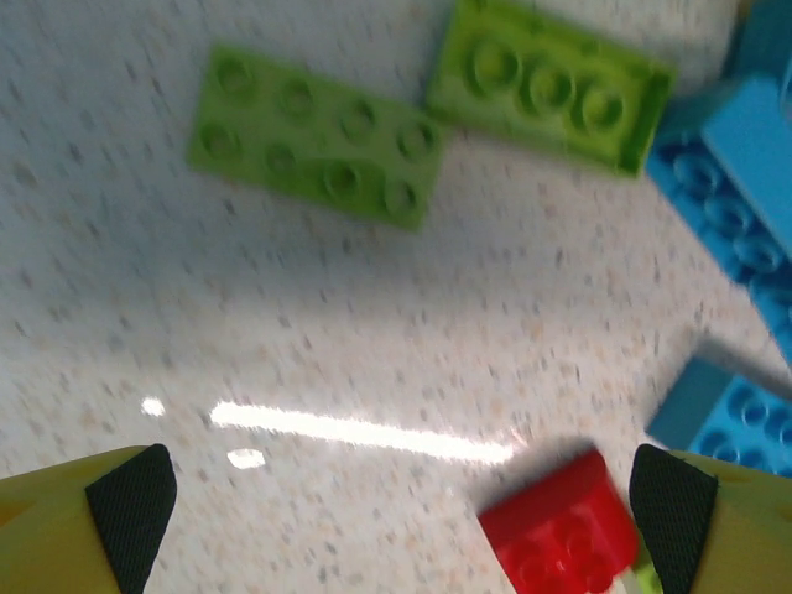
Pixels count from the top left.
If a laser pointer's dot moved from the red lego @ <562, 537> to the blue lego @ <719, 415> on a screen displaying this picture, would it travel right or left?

right

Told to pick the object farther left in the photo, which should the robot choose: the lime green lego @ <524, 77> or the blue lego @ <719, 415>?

the lime green lego

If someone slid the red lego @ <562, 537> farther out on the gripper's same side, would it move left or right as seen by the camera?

right

